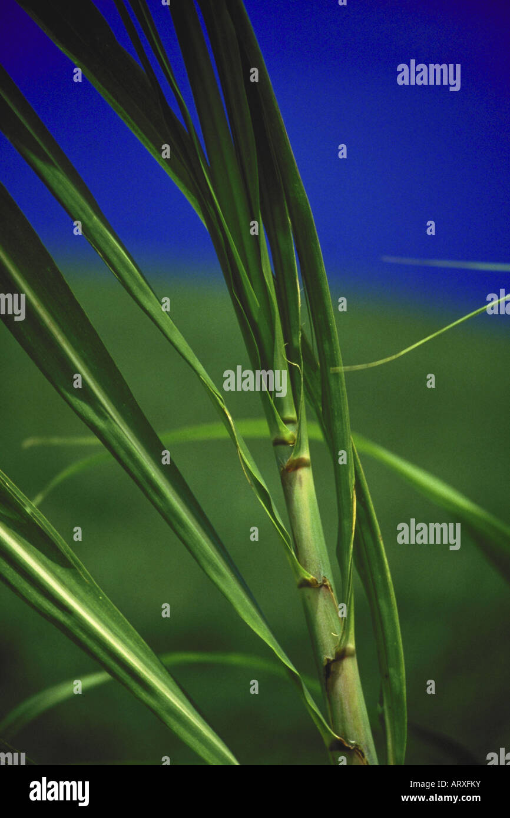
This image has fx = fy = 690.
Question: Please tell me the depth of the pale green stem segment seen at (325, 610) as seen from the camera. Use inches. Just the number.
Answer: 25.0

